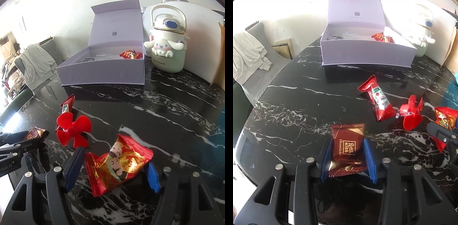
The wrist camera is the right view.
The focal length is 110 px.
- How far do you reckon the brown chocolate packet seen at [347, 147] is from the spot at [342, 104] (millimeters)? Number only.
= 70
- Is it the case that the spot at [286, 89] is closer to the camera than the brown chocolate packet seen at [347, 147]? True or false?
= false
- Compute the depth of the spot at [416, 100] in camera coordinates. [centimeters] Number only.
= 16.7
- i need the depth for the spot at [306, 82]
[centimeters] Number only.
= 19.0
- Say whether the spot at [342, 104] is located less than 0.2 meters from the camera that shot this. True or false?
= true
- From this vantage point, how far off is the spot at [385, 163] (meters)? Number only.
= 0.073
